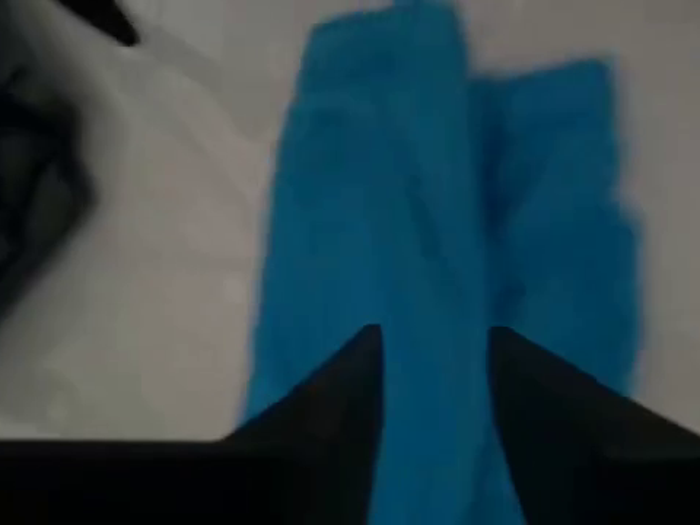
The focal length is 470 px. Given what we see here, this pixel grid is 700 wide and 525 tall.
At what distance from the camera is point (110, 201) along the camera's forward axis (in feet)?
1.049

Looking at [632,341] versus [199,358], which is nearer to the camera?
[632,341]

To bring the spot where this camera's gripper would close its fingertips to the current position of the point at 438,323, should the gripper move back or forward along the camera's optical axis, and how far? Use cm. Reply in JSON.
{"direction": "forward", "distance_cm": 10.0}

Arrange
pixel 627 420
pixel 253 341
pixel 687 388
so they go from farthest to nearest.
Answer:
pixel 253 341 → pixel 687 388 → pixel 627 420

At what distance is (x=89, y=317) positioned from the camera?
0.318 meters

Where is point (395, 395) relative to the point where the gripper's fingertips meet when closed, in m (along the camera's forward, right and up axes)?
(0.107, 0.002, -0.042)

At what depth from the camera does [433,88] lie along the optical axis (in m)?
0.219

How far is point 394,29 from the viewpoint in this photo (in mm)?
232

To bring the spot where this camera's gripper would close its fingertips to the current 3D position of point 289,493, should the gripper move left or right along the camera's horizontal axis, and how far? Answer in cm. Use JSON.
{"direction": "left", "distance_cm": 2.5}

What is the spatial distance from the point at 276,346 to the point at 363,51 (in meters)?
0.156

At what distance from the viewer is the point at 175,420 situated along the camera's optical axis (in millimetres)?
277

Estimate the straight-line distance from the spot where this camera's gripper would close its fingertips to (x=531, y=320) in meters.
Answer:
0.106

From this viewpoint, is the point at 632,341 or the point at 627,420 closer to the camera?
the point at 627,420

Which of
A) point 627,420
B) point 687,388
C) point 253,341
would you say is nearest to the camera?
point 627,420

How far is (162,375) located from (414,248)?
6.75 inches

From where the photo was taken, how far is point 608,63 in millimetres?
192

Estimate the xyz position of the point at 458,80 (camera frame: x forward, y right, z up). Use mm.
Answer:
(216, 51, 84)

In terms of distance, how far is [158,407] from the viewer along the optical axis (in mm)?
284

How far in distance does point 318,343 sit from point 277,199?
8.0 cm

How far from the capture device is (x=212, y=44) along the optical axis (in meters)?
0.295

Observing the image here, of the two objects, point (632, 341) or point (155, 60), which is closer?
point (632, 341)

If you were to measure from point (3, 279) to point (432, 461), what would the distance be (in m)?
0.298

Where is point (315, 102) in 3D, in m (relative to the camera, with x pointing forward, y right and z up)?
(0.248, -0.017, 0.083)

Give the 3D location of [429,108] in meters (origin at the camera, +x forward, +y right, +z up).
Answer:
(0.219, 0.037, 0.072)

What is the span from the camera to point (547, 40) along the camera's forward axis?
205mm

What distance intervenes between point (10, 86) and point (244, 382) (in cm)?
24.3

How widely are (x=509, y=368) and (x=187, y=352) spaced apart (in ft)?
0.754
